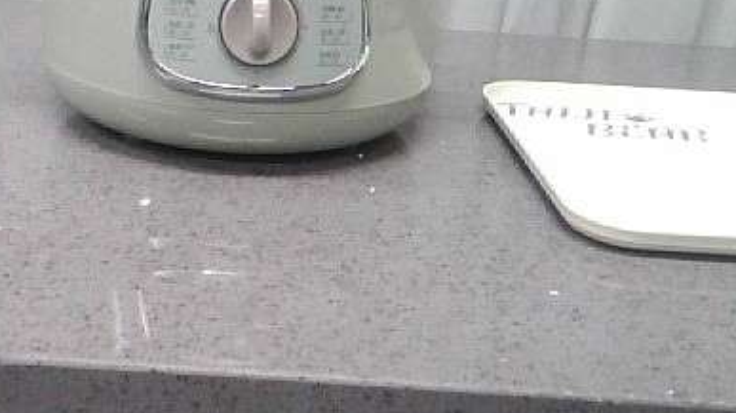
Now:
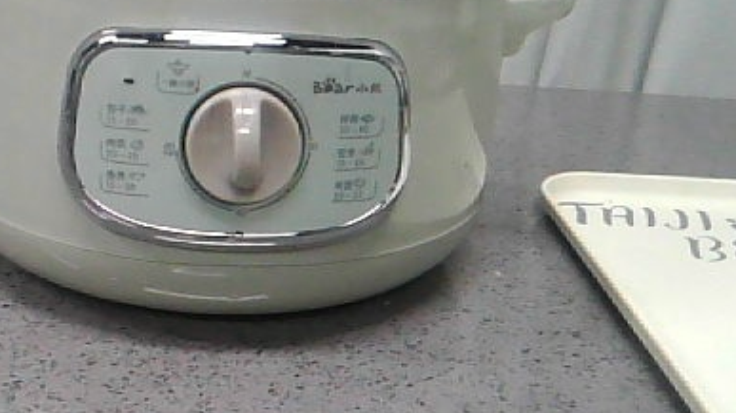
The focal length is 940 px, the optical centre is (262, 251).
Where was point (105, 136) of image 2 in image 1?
[168, 20]
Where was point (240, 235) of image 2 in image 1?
[257, 87]
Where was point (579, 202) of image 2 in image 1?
[512, 102]
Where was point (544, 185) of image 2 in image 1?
[485, 89]
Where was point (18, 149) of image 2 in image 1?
[107, 34]
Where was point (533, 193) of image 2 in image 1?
[479, 98]
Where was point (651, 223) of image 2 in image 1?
[564, 115]
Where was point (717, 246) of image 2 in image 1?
[609, 128]
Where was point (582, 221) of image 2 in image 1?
[512, 114]
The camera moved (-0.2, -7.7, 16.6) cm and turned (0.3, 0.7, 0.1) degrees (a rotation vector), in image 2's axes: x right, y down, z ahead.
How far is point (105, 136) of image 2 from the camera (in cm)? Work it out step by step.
Same point in image 1: (168, 20)
Lens distortion: small
Corrected for the turn = (168, 20) rotated by (-0.3, -0.7, -0.1) degrees = (156, 25)
Shift in y = 25 - 136 = -111 px
Pixels from centre = 25 - 251 = -226 px
Depth = (focal length * move down - pixels from centre * move ahead) / shift = (940 * (-7.7) - (-226) * 16.6) / (-111) = (-7238 - (-3751.6)) / (-111) = -3486.4 / (-111) = 31.4 cm
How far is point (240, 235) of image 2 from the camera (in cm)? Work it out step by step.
Same point in image 1: (257, 87)
Lens distortion: small
Corrected for the turn = (257, 87) rotated by (-0.3, -0.7, -0.1) degrees = (245, 92)
Shift in y = 92 - 235 = -143 px
Pixels from centre = 92 - 251 = -159 px
Depth = (focal length * move down - pixels from centre * move ahead) / shift = (940 * (-7.7) - (-159) * 16.6) / (-143) = (-7238 - (-2639.4)) / (-143) = -4598.6 / (-143) = 32.2 cm
